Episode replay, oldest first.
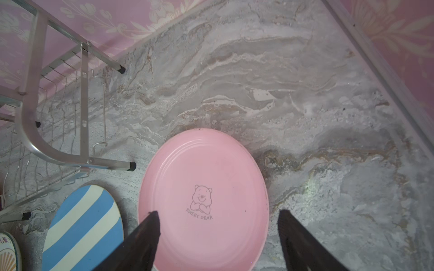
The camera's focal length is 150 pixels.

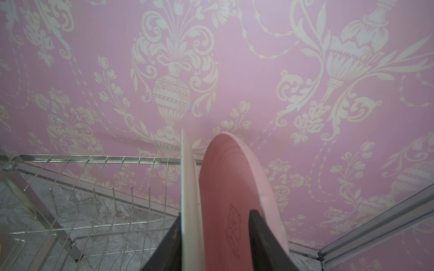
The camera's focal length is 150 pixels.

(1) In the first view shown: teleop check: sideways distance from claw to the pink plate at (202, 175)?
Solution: Left by 0.024 metres.
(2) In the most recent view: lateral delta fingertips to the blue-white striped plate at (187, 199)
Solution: Left by 0.016 metres.
